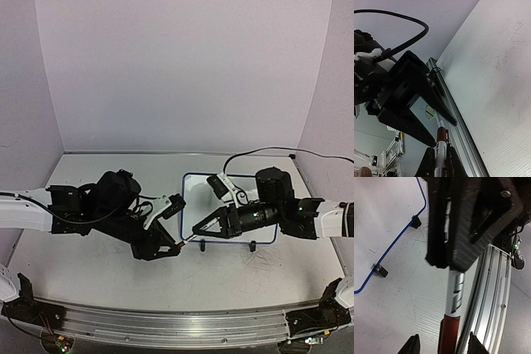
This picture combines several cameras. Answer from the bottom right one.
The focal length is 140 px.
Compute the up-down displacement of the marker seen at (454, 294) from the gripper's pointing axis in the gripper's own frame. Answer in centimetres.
4.2 centimetres up

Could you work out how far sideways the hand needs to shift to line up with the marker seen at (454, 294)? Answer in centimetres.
0.5 centimetres right

